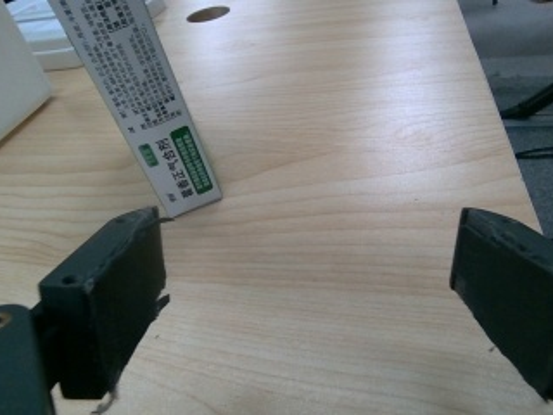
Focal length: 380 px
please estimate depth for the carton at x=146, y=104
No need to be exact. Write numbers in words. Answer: fourteen centimetres
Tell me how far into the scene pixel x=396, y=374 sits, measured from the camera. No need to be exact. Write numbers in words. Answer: eleven centimetres
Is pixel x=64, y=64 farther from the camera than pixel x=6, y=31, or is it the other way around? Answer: pixel x=64, y=64
